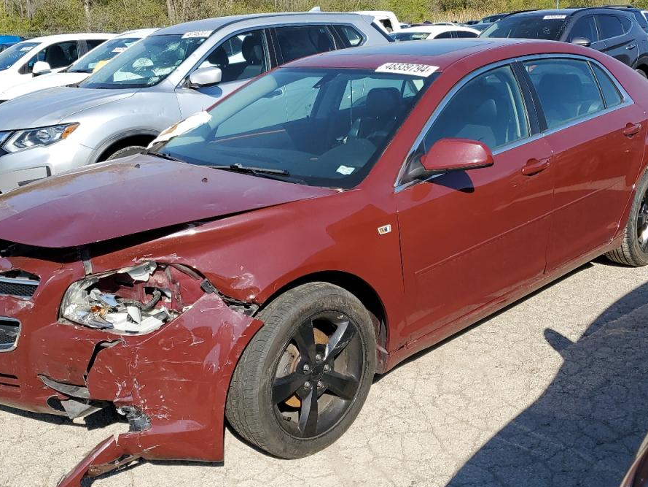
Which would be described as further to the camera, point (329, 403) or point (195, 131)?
point (195, 131)

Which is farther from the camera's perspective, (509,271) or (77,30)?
(77,30)

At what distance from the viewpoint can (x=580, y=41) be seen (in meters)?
8.52

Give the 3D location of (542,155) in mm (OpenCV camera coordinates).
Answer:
(1211, -490, 3955)

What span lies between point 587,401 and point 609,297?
143 cm

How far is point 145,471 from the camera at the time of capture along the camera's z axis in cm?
311

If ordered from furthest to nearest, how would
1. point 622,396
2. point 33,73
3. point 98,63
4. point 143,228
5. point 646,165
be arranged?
point 33,73 → point 98,63 → point 646,165 → point 622,396 → point 143,228

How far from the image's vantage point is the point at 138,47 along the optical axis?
299 inches

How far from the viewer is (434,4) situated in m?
55.3

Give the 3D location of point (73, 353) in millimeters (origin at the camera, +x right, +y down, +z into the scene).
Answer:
(-950, 413, 2678)

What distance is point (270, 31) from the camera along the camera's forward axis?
23.6ft

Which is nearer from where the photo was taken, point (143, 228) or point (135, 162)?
point (143, 228)

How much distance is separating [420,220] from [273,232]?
0.80m

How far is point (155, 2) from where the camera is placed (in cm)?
4184

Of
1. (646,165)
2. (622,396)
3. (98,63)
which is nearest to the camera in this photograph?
(622,396)

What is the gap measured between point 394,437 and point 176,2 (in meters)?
29.9

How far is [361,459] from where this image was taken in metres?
3.15

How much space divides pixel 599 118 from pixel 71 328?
3.43 m

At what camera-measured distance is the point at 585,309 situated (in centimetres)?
458

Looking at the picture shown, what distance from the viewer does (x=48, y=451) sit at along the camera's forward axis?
3.25 m

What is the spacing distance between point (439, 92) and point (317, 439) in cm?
178

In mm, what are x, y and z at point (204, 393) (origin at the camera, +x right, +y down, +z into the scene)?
(-453, 568, 2696)

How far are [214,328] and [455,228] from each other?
4.53 feet
